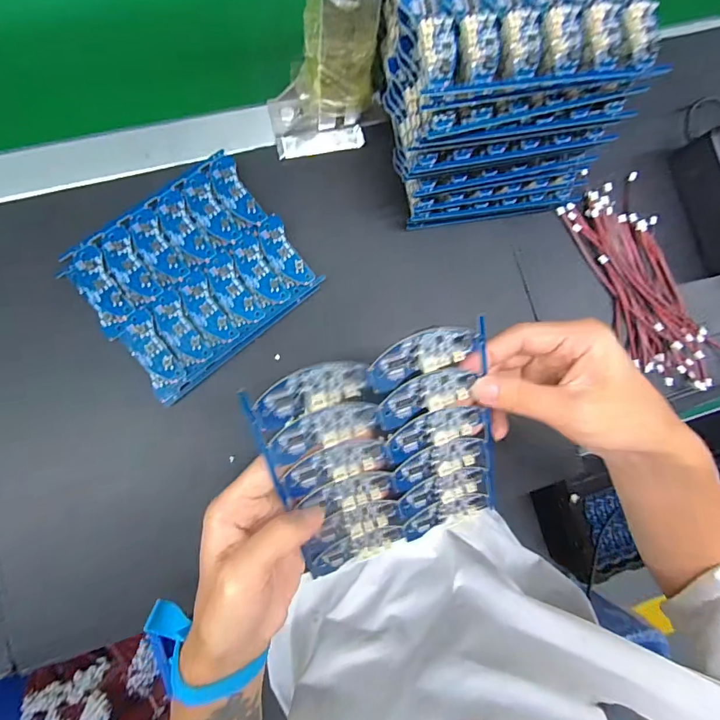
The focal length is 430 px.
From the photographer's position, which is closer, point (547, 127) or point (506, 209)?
point (547, 127)

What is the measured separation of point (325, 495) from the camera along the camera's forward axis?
0.857 feet

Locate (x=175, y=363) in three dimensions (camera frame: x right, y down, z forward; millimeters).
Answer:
(-147, 3, 340)

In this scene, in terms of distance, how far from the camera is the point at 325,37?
0.942 feet

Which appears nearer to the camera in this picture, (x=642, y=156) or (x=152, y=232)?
(x=152, y=232)

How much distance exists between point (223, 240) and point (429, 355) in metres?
0.215

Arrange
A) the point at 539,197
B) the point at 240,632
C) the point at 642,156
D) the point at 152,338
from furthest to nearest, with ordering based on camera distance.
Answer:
the point at 642,156 → the point at 539,197 → the point at 152,338 → the point at 240,632

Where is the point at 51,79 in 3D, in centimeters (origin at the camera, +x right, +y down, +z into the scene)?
(-48.8, -44.4, 67.3)

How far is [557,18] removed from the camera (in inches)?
9.88

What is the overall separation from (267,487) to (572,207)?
0.372m

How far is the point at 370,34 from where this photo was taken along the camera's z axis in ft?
0.952

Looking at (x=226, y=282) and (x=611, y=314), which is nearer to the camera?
(x=226, y=282)

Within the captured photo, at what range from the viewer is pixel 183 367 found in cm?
34.1

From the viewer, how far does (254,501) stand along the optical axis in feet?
0.809

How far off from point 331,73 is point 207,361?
0.239 meters

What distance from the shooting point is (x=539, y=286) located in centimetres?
40.1

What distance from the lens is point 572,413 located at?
241 mm

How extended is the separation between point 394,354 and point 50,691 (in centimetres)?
113.1

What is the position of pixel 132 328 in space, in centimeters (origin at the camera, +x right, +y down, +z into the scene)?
(-18.0, -2.5, 33.7)

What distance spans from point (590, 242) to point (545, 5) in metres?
0.213

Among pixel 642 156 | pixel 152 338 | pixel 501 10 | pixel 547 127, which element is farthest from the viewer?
pixel 642 156

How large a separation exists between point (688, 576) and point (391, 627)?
25.2 cm

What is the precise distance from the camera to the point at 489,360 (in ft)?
0.836
